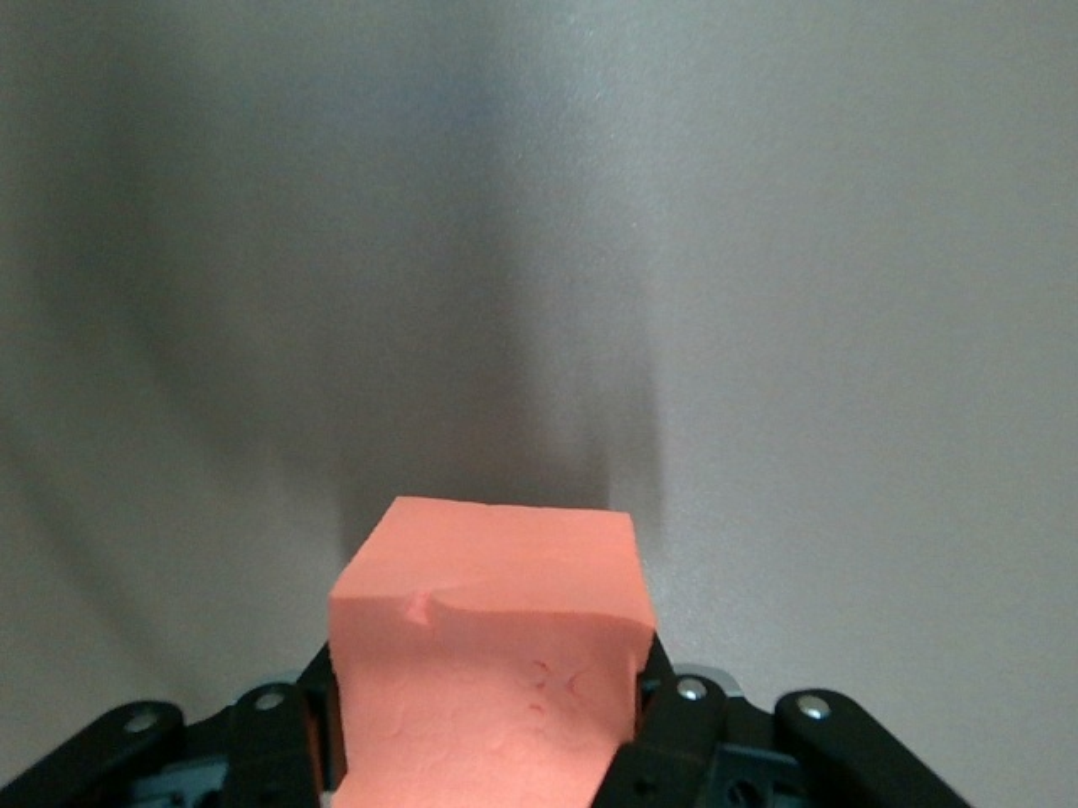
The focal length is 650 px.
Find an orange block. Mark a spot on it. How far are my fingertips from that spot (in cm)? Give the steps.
Where the fingertips would meet: pixel (500, 643), depth ≈ 16.4 cm
Orange block: pixel (492, 627), depth ≈ 12.2 cm
Forward = object depth - fingertip depth = 12.2 - 16.4 = -4.2 cm
Right of the fingertips ≈ 0.1 cm
Down from the fingertips ≈ -1.8 cm
Total distance = √(forward² + right² + down²) = √((-4.2)² + 0.1² + (-1.8)²) = 4.6 cm
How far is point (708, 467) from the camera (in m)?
0.180
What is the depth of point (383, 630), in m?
0.123
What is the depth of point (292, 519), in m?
0.179
